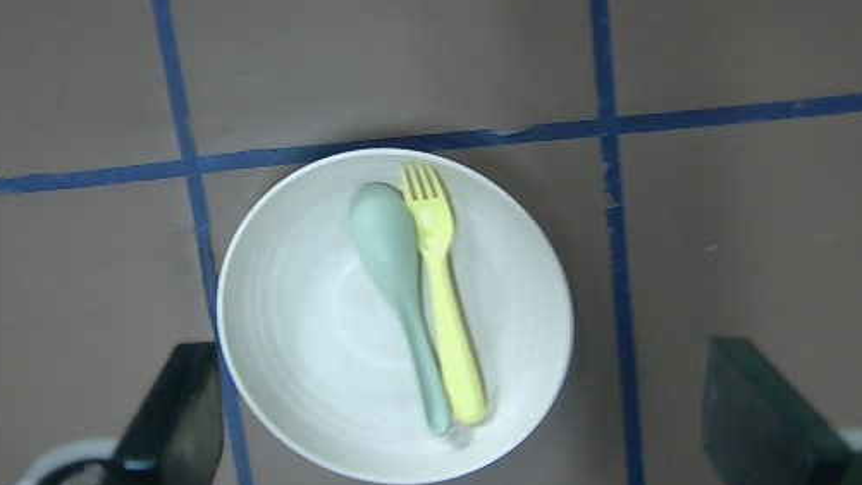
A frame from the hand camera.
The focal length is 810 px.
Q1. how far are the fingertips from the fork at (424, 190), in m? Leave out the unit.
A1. 0.295

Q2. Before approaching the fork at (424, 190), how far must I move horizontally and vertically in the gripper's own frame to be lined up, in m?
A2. left 0.005 and down 0.038

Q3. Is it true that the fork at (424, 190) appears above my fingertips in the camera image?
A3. yes

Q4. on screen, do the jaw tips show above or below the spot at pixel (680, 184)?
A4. below

